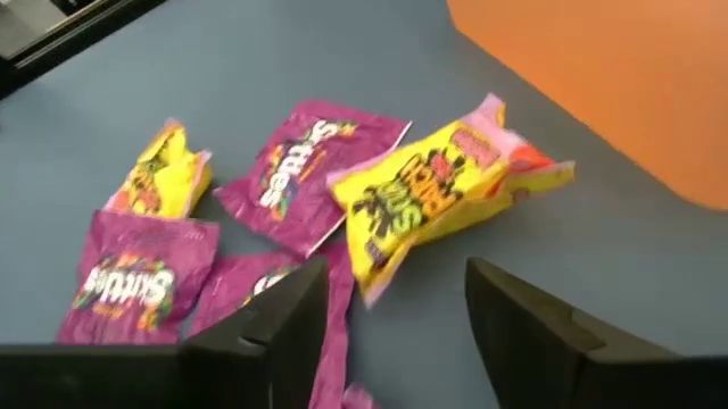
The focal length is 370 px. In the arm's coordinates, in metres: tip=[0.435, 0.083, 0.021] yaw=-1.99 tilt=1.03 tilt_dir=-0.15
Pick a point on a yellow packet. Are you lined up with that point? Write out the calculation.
Yellow packet: at (431, 193)
Where the gripper would land if lowered straight down: (425, 297)
Error right in the picture ≈ 0.011 m
Error up in the picture ≈ 0.025 m
Picture right, in the arm's axes = (cos(yaw), sin(yaw)) = (cos(-1.99), sin(-1.99)) = (-0.407, -0.913)
Picture up, in the arm's axes = (-sin(yaw), cos(yaw)) = (0.913, -0.407)
Move = error right × picture right + error up × picture up = 0.011 × (-0.407, -0.913) + 0.025 × (0.913, -0.407) = (0.018, -0.020) m
New position = tip + move = (0.435, 0.083) + (0.018, -0.020) = (0.453, 0.063) m
Length of the move = √(0.018² + (-0.020)²) = 0.027 m
Lined up (within 0.02 m)? 0.027 ≥ 0.02, so no
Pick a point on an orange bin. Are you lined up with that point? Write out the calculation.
Orange bin: at (614, 80)
Where the gripper would land if lowered straight down: (425, 297)
Error right in the picture ≈ 0.072 m
Error up in the picture ≈ 0.050 m
Picture right, in the arm's axes = (cos(yaw), sin(yaw)) = (cos(-1.99), sin(-1.99)) = (-0.407, -0.913)
Picture up, in the arm's axes = (-sin(yaw), cos(yaw)) = (0.913, -0.407)
Move = error right × picture right + error up × picture up = 0.072 × (-0.407, -0.913) + 0.050 × (0.913, -0.407) = (0.016, -0.086) m
New position = tip + move = (0.435, 0.083) + (0.016, -0.086) = (0.451, -0.003) m
Length of the move = √(0.016² + (-0.086)²) = 0.087 m
Lined up (within 0.02 m)? 0.087 ≥ 0.02, so no
